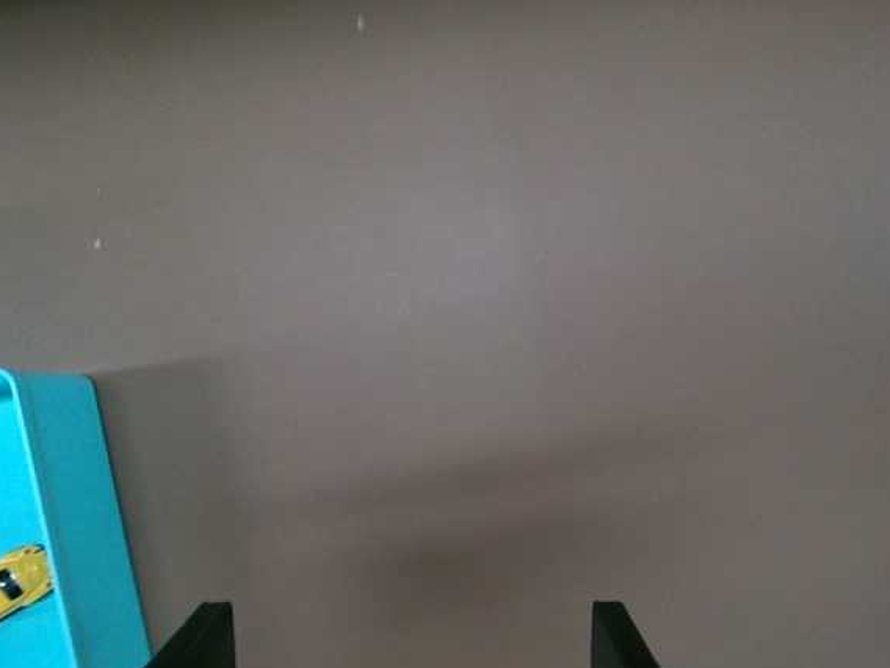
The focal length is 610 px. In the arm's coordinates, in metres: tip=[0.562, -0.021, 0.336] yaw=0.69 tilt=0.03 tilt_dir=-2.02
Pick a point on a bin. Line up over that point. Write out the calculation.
Bin: at (90, 518)
Spot straight below the gripper: (452, 416)
Gap right in the image ~ -0.283 m
Gap up in the image ~ -0.070 m
Image right, in the arm's axes = (cos(yaw), sin(yaw)) = (cos(0.69), sin(0.69)) = (0.771, 0.637)
Image up, in the arm's axes = (-sin(yaw), cos(yaw)) = (-0.637, 0.771)
Move = gap right * image right + gap up * image up = -0.283 * (0.771, 0.637) + (-0.070) * (-0.637, 0.771) = (-0.174, -0.234) m
Target = tip + move = (0.562, -0.021) + (-0.174, -0.234) = (0.388, -0.255) m
Length of the move = sqrt((-0.174)**2 + (-0.234)**2) = 0.292 m
Lined up already (within 0.02 m)? 0.292 >= 0.02, so no
